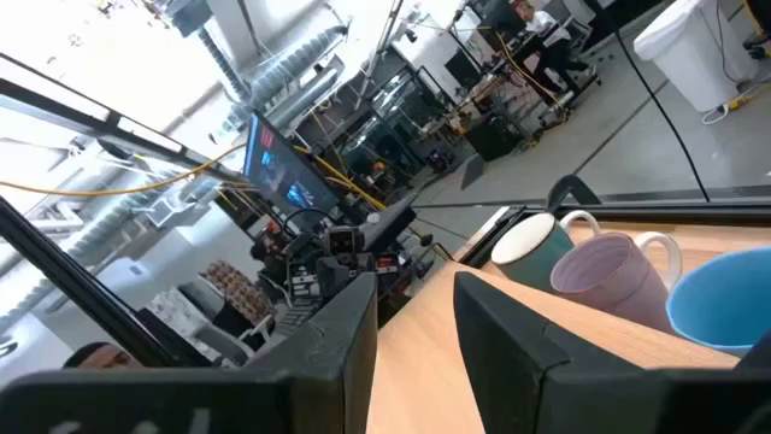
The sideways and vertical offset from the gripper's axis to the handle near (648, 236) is 25 cm right and 9 cm down.
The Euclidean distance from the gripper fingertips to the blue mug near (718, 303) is 30 cm.
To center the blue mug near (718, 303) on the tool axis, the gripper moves 24 cm right and 10 cm down.
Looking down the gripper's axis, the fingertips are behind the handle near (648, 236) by 25 cm.
